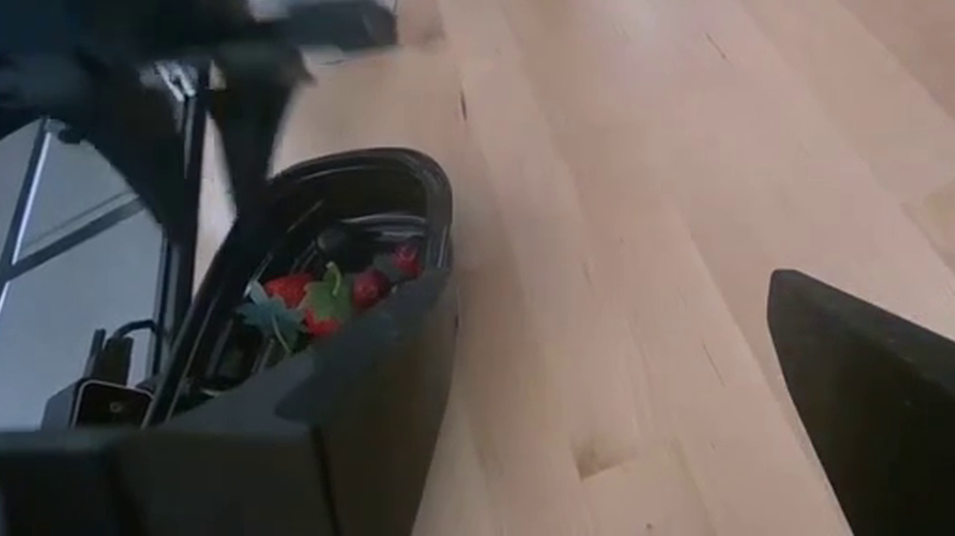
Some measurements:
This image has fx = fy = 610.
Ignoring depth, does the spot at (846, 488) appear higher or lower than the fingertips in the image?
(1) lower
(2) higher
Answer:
1
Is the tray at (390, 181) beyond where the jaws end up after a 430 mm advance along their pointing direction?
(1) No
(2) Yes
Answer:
1
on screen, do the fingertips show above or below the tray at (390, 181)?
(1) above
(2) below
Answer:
2
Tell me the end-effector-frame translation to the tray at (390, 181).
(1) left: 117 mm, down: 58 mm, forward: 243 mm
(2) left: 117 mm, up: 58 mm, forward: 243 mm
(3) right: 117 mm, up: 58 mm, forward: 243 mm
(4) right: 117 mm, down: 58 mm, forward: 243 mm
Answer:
1
